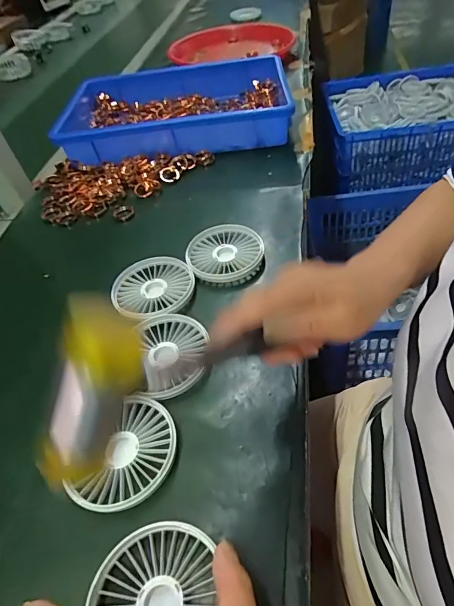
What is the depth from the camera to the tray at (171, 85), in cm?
67.4
